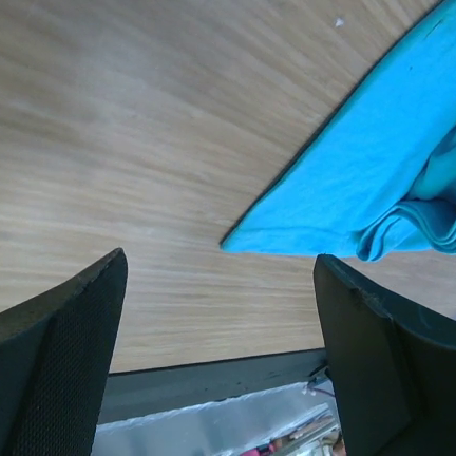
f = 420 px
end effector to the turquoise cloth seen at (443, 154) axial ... 9.8 centimeters
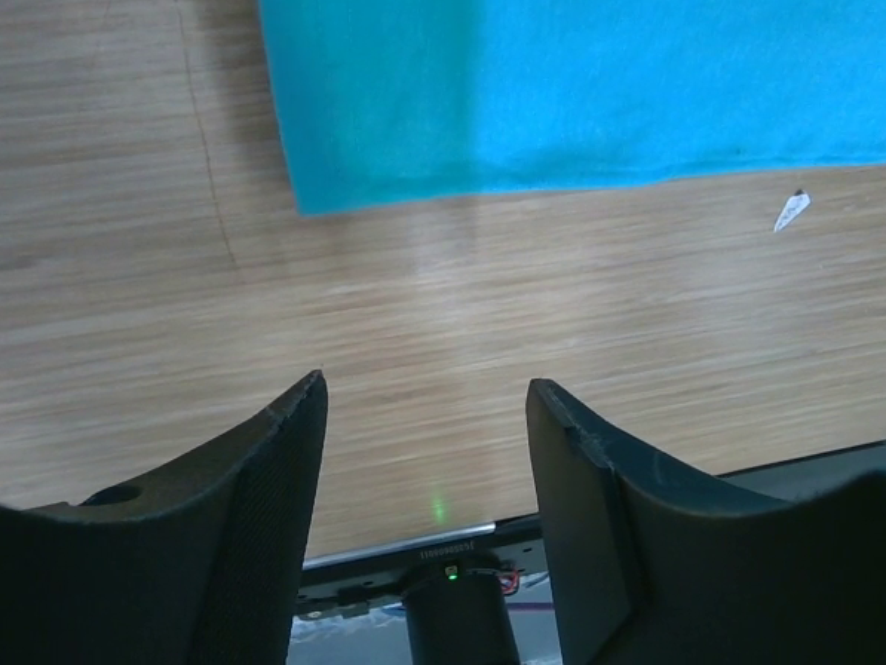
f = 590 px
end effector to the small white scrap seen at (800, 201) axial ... 6.5 centimeters
